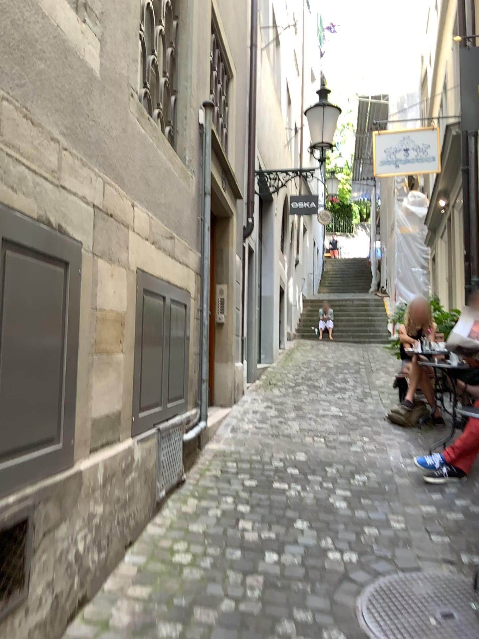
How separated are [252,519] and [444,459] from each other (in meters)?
1.51

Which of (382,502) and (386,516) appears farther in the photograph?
(382,502)

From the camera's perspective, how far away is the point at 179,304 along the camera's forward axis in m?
3.67

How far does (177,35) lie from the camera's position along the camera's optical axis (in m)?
3.92

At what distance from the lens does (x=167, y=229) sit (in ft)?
10.9

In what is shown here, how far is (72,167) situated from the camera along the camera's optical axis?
203 centimetres

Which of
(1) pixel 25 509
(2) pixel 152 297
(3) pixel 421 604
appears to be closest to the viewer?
(1) pixel 25 509

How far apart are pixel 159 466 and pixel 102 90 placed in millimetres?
2019

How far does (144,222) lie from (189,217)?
103 centimetres

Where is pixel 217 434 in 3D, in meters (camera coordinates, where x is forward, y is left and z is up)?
(4.64, 0.21, -1.02)

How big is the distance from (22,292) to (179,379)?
2043 mm

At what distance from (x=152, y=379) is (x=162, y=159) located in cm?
133

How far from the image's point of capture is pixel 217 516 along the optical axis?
2.99m

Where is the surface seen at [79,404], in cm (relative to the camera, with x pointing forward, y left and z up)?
(210, 64, -34)

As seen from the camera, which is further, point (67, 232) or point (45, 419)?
point (67, 232)

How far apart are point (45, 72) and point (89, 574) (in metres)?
1.91

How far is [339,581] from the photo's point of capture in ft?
7.88

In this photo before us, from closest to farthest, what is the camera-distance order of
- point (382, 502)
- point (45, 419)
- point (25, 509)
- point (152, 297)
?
point (25, 509) → point (45, 419) → point (152, 297) → point (382, 502)

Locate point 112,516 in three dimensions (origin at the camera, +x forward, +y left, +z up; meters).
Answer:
(2.38, 0.58, -0.89)

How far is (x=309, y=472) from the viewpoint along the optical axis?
3.80 m

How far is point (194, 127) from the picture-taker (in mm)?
4227

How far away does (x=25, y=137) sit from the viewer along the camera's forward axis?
1695 mm
